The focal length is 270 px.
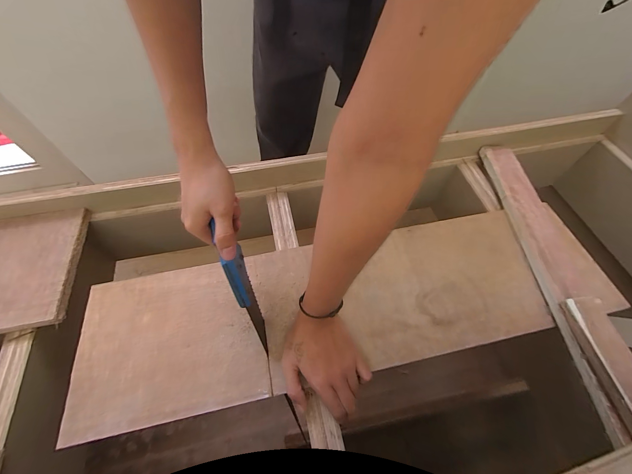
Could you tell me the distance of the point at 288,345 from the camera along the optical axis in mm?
354

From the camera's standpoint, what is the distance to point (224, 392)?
0.340 metres

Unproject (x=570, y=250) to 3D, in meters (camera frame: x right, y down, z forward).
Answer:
(0.422, 0.022, 0.448)

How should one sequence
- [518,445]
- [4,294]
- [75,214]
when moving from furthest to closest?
1. [518,445]
2. [75,214]
3. [4,294]

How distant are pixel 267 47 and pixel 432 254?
1.579 feet

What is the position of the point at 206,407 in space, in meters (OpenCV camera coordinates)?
(-0.135, 0.210, 0.333)

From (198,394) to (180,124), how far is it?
32.0 centimetres

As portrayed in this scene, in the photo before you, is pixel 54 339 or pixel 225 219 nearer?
pixel 225 219

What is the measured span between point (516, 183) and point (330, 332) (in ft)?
1.453

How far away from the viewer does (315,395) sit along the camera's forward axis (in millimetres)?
350

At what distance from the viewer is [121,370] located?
1.169 ft

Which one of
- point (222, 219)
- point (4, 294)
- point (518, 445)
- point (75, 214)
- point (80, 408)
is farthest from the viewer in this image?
point (518, 445)

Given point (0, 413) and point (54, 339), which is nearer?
point (0, 413)

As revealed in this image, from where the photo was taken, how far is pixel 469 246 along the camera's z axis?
0.456 meters

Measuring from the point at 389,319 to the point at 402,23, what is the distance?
0.352m

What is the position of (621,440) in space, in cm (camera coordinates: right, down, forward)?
(34.0, 22.7, 30.2)

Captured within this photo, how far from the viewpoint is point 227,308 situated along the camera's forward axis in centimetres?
40.0

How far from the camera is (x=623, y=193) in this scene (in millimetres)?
605

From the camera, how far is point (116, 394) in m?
0.340

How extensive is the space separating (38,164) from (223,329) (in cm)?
107.4

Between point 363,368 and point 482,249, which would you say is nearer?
point 363,368

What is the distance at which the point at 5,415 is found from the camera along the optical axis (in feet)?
1.091

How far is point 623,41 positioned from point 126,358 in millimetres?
1077
